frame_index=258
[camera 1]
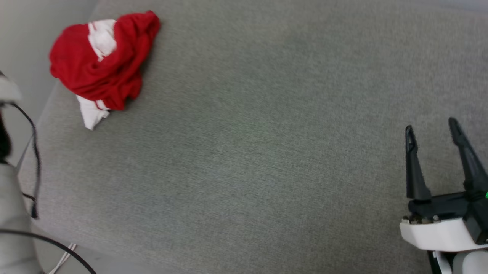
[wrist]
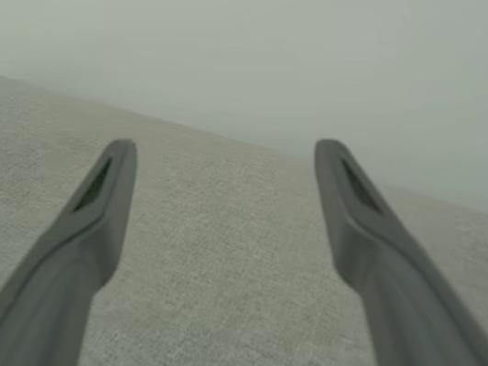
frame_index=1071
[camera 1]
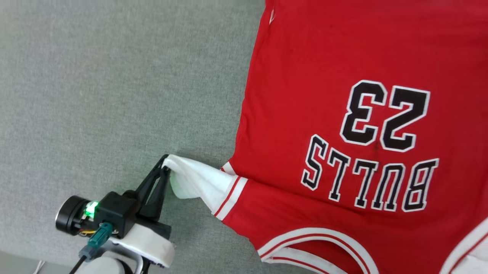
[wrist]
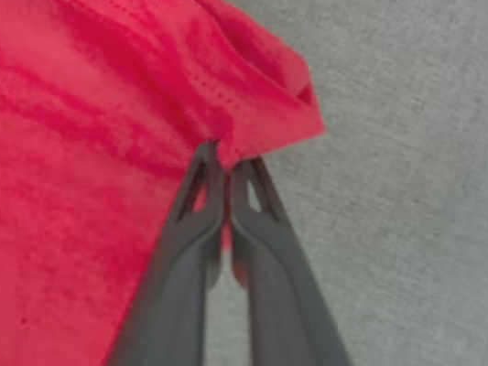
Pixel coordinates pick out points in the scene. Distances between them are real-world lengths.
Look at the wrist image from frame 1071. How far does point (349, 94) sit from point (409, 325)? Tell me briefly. Close to 93 mm.
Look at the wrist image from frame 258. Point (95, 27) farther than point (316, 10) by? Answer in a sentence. I'd say 132 mm.
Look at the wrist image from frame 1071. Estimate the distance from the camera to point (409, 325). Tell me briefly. Maybe 180 mm.
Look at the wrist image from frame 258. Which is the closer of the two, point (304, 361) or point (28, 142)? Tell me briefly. Going with point (304, 361).
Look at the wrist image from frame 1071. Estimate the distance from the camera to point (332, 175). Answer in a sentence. I'd say 161 mm.
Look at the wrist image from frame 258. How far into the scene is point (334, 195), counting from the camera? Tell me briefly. Depth: 92 mm.
